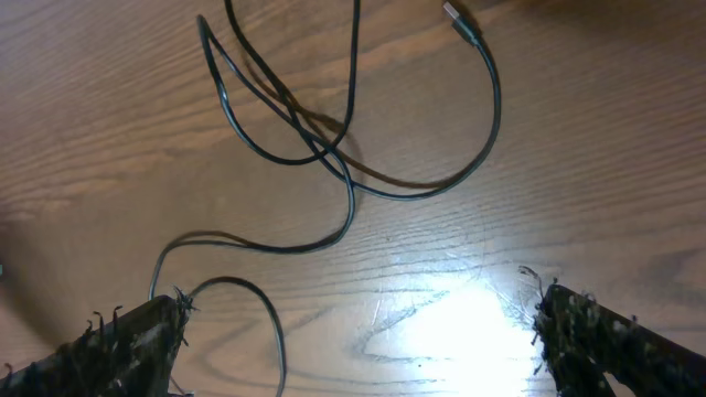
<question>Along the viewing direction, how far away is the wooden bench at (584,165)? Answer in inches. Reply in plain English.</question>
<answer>Measured from the camera, the wooden bench at (584,165) is 9.5 in away.</answer>
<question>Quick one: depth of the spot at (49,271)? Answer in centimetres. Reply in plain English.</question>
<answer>The camera sees the spot at (49,271) at a depth of 45.9 cm.</answer>
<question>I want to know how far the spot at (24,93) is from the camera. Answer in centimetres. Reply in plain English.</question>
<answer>The spot at (24,93) lies at roughly 41.7 cm from the camera.</answer>
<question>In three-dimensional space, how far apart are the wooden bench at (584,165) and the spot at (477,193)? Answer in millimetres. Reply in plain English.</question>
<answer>The wooden bench at (584,165) and the spot at (477,193) sit about 72 mm from each other.</answer>
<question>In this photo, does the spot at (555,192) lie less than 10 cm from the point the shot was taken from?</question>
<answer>nope</answer>
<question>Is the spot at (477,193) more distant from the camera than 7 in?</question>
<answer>yep</answer>
